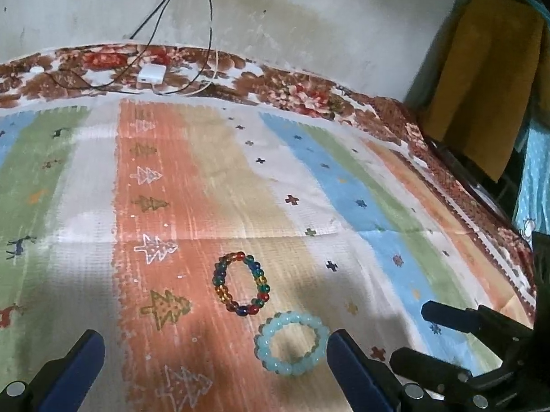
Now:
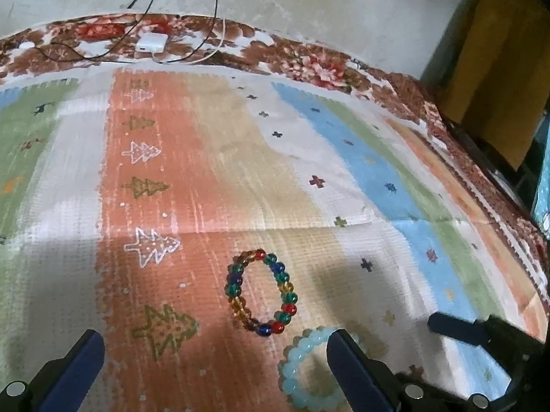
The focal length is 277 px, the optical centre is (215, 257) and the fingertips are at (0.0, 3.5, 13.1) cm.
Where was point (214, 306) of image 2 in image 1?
[204, 292]
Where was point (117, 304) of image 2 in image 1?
[129, 290]
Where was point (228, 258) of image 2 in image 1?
[216, 258]
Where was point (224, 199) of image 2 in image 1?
[213, 214]
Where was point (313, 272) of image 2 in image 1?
[284, 269]
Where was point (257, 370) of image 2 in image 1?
[237, 341]
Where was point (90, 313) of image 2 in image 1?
[108, 296]
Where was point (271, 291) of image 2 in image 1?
[249, 283]
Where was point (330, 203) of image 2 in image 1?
[302, 217]
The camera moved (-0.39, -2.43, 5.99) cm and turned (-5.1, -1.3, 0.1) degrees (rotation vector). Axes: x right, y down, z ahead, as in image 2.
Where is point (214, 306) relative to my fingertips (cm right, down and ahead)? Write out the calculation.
Match in image 1: (204, 292)
Lens distortion: small
Without the rotation = (204, 292) rotated by (5.1, 1.3, -0.1) degrees = (210, 267)
Parallax in y = 267 - 306 = -39 px
Pixels from centre = 267 - 257 = 10 px
Depth = (focal length * move down - pixels from centre * move ahead) / parallax = (277 * (-2.43) - 10 * 5.99) / (-39) = (-673.11 - 59.9) / (-39) = -733.01 / (-39) = 18.8 cm
Right of the camera = (x - centre x) * depth / focal length = (214 - 215) * 18.8 / 277 = -0.1 cm
Down from the camera = (y - centre y) * depth / focal length = (306 - 257) * 18.8 / 277 = 3.3 cm
From the fingertips = (right, down, depth) - fingertips = (-0.1, 3.3, 18.8) - (0.0, 3.5, 13.1) = (-0.1, -0.2, 5.7) cm
Between the fingers? no
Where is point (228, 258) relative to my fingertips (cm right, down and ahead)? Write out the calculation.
Match in image 1: (216, 258)
Lens distortion: small
Without the rotation = (216, 258) rotated by (5.1, 1.3, -0.1) degrees = (222, 233)
Parallax in y = 233 - 258 = -25 px
Pixels from centre = 233 - 257 = -24 px
Depth = (focal length * move down - pixels from centre * move ahead) / parallax = (277 * (-2.43) - (-24) * 5.99) / (-25) = (-673.11 - (-143.76)) / (-25) = -529.35 / (-25) = 21.2 cm
Right of the camera = (x - centre x) * depth / focal length = (228 - 215) * 21.2 / 277 = 1.0 cm
Down from the camera = (y - centre y) * depth / focal length = (258 - 257) * 21.2 / 277 = 0.1 cm
From the fingertips = (right, down, depth) - fingertips = (1.0, 0.1, 21.2) - (0.0, 3.5, 13.1) = (1.0, -3.4, 8.1) cm
Between the fingers? no
